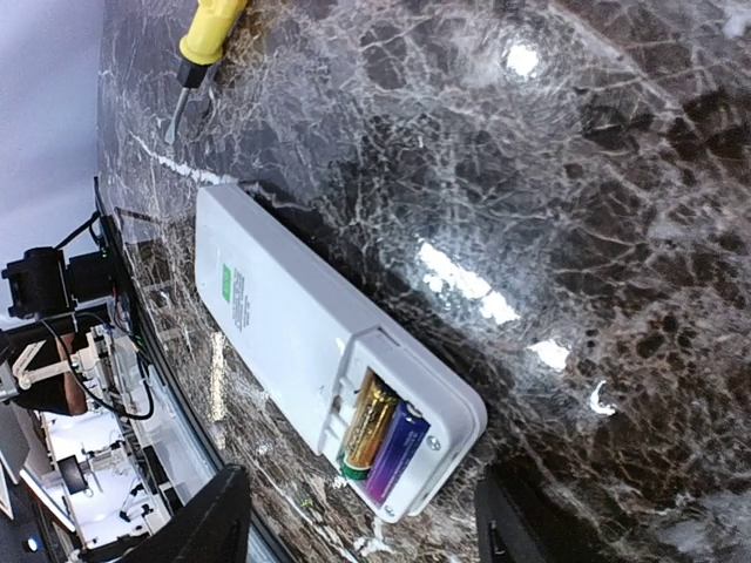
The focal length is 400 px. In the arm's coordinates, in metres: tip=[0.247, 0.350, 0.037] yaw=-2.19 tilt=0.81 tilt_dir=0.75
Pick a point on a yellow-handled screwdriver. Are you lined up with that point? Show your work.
Yellow-handled screwdriver: pixel (215, 18)
Where the gripper would land, going straight down: (387, 471)
Offset right in the image ≈ -0.090 m
Offset up in the image ≈ 0.137 m
Image right, in the arm's axes = (cos(yaw), sin(yaw)) = (cos(-2.19), sin(-2.19)) = (-0.580, -0.814)
Image up, in the arm's axes = (-sin(yaw), cos(yaw)) = (0.814, -0.580)
Move = offset right * image right + offset up * image up = -0.090 * (-0.580, -0.814) + 0.137 * (0.814, -0.580) = (0.164, -0.006) m
Goal = tip + move = (0.247, 0.350) + (0.164, -0.006) = (0.411, 0.344) m
Distance to move = sqrt(0.164^2 + (-0.006)^2) = 0.164 m
Lined up (within 0.02 m)? 0.164 >= 0.02, so no
